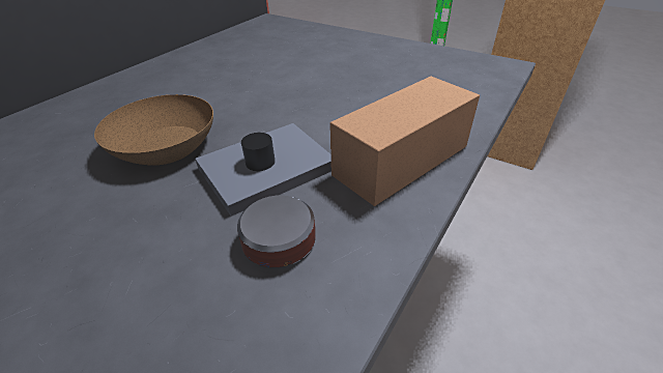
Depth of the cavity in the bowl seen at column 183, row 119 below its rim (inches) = 1.7
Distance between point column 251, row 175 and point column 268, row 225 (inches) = 4.5
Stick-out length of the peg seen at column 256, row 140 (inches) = 1.4
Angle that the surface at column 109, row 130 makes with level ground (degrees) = 61
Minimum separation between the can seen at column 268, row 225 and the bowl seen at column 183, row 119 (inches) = 6.1
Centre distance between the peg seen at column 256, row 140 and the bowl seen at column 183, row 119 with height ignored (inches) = 7.0
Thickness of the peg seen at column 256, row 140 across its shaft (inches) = 1.6
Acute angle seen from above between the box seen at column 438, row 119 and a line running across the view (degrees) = 40
